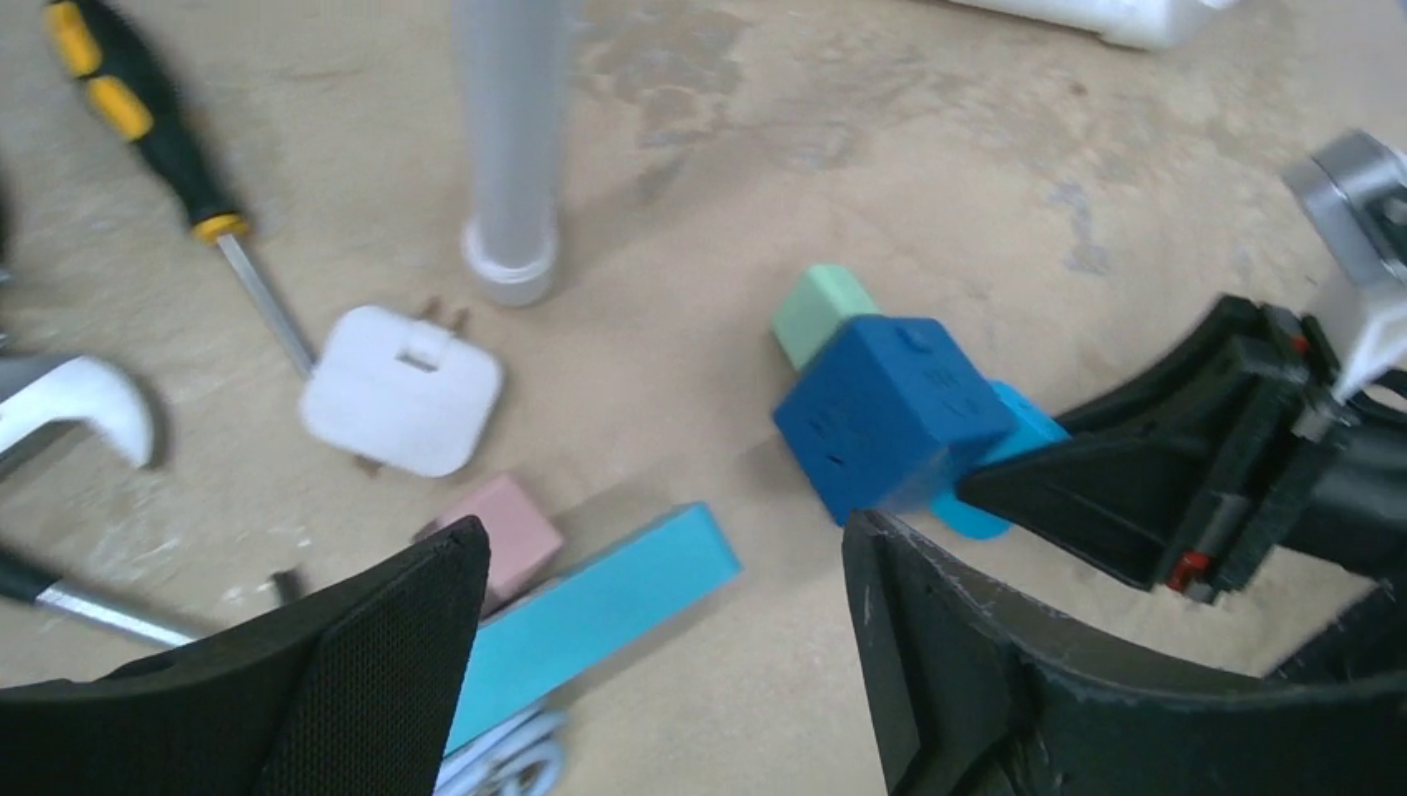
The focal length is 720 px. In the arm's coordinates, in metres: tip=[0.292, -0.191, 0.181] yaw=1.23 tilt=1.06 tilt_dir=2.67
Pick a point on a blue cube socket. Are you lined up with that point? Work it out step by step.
Blue cube socket: at (891, 415)
Going straight down, the gripper lands at: (605, 538)
Error right in the picture ≈ 0.093 m
Error up in the picture ≈ 0.043 m
Picture right, in the arm's axes = (cos(yaw), sin(yaw)) = (cos(1.23), sin(1.23)) = (0.334, 0.942)
Picture up, in the arm's axes = (-sin(yaw), cos(yaw)) = (-0.942, 0.334)
Move = error right × picture right + error up × picture up = 0.093 × (0.334, 0.942) + 0.043 × (-0.942, 0.334) = (-0.009, 0.102) m
Goal = tip + move = (0.292, -0.191) + (-0.009, 0.102) = (0.283, -0.089) m
Length of the move = √((-0.009)² + 0.102²) = 0.102 m
Lined up (within 0.02 m)? 0.102 ≥ 0.02, so no
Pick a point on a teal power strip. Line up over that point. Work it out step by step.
Teal power strip: at (642, 581)
Going straight down, the gripper lands at: (605, 538)
Error right in the picture ≈ 0.010 m
Error up in the picture ≈ -0.016 m
Picture right, in the arm's axes = (cos(yaw), sin(yaw)) = (cos(1.23), sin(1.23)) = (0.334, 0.942)
Picture up, in the arm's axes = (-sin(yaw), cos(yaw)) = (-0.942, 0.334)
Move = error right × picture right + error up × picture up = 0.010 × (0.334, 0.942) + (-0.016) × (-0.942, 0.334) = (0.018, 0.004) m
Goal = tip + move = (0.292, -0.191) + (0.018, 0.004) = (0.310, -0.187) m
Length of the move = √(0.018² + 0.004²) = 0.018 m
Lined up to begin with (within 0.02 m)? 0.018 < 0.02, so yes
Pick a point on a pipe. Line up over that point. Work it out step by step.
Pipe: at (520, 153)
Going straight down, the gripper lands at: (605, 538)
Error right in the picture ≈ -0.038 m
Error up in the picture ≈ 0.094 m
Picture right, in the arm's axes = (cos(yaw), sin(yaw)) = (cos(1.23), sin(1.23)) = (0.334, 0.942)
Picture up, in the arm's axes = (-sin(yaw), cos(yaw)) = (-0.942, 0.334)
Move = error right × picture right + error up × picture up = -0.038 × (0.334, 0.942) + 0.094 × (-0.942, 0.334) = (-0.101, -0.004) m
Goal = tip + move = (0.292, -0.191) + (-0.101, -0.004) = (0.191, -0.195) m
Length of the move = √((-0.101)² + (-0.004)²) = 0.101 m
Lined up to begin with (within 0.02 m)? 0.101 ≥ 0.02, so no
